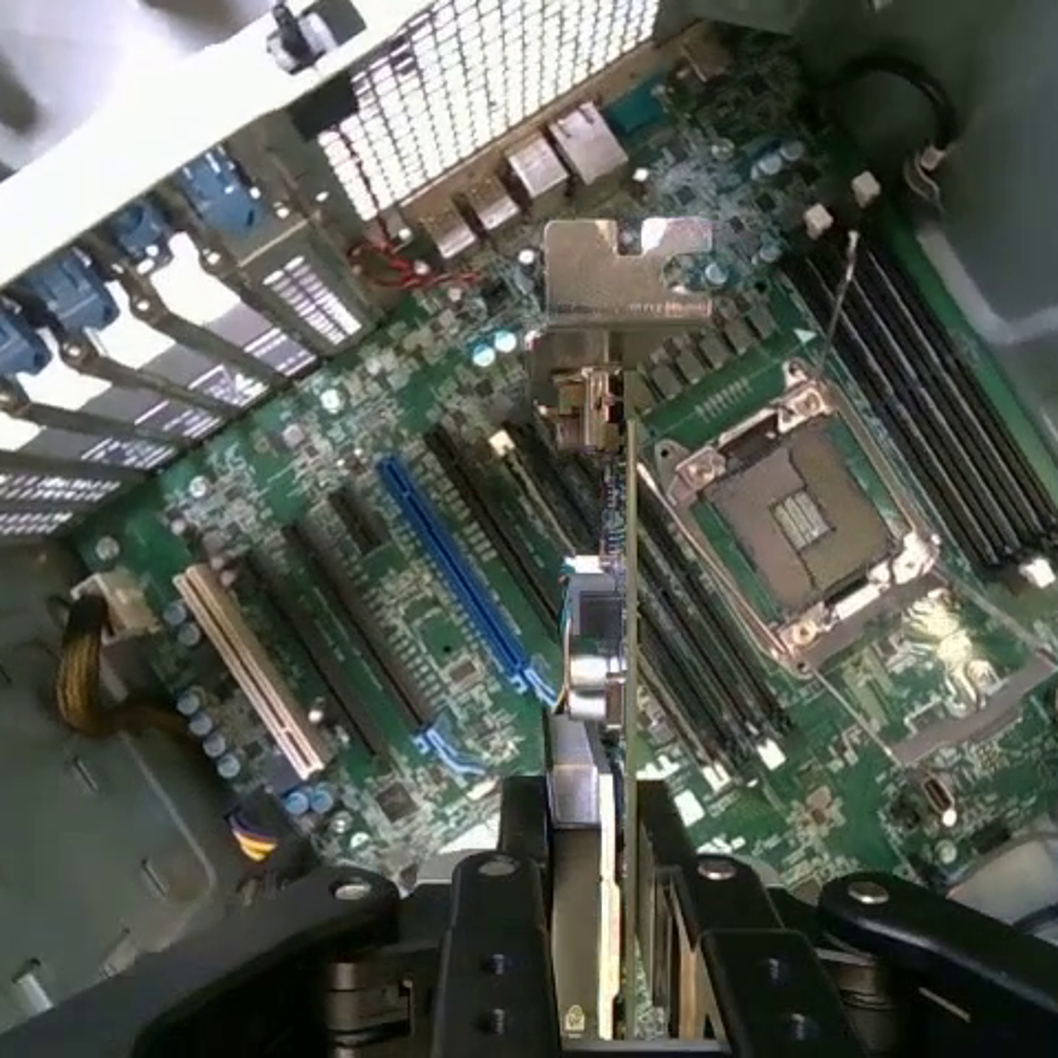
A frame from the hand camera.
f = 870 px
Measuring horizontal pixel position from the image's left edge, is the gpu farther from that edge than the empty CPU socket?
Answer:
no
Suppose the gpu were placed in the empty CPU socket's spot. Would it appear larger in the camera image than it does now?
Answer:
no
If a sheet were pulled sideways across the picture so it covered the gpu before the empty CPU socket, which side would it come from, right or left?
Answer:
left
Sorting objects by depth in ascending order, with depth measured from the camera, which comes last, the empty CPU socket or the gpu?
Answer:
the empty CPU socket
